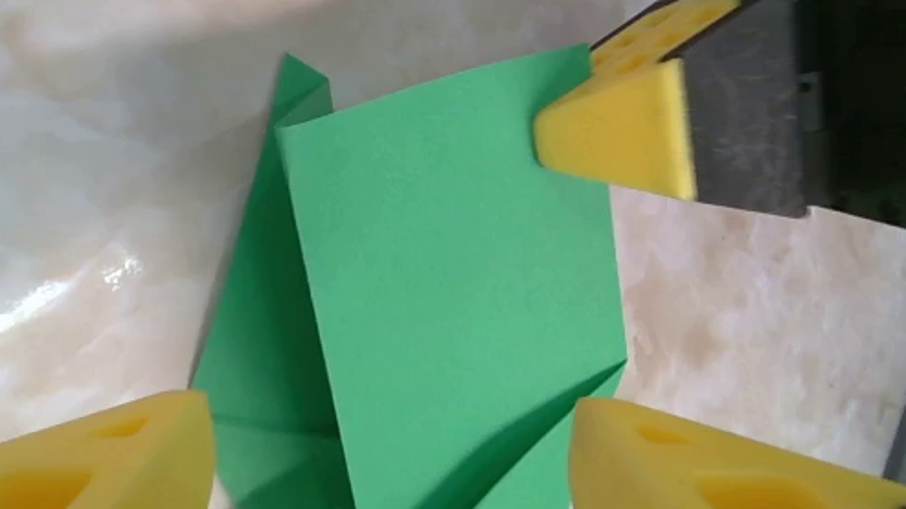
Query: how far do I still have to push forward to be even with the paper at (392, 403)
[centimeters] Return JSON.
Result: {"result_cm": 5.3}
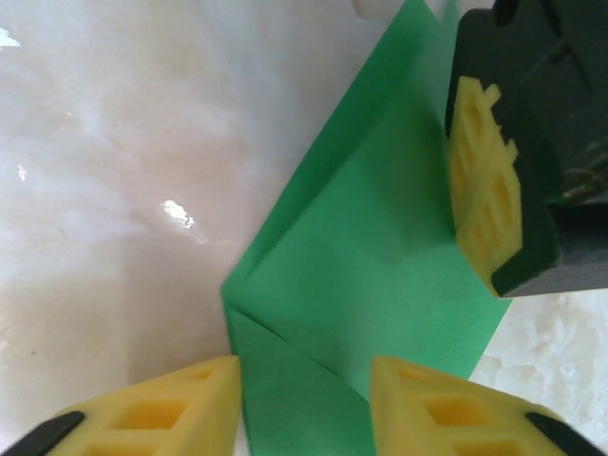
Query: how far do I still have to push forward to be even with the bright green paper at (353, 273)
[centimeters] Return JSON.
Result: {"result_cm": 2.1}
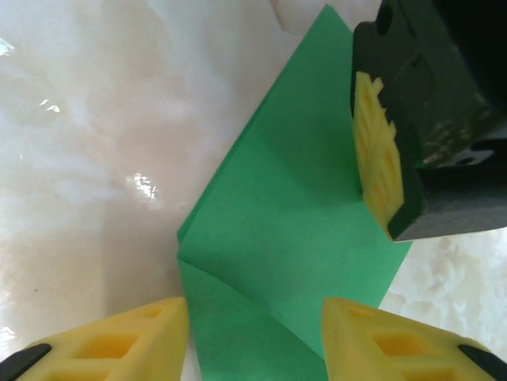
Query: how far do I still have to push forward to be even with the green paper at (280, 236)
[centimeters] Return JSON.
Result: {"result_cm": 2.6}
